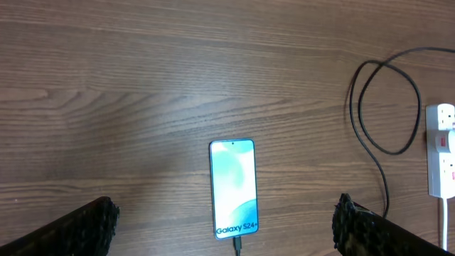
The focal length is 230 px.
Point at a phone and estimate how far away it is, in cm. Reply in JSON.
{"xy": [232, 163], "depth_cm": 37.5}
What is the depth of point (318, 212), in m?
0.43
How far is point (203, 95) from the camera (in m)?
0.37
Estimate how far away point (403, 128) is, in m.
0.50
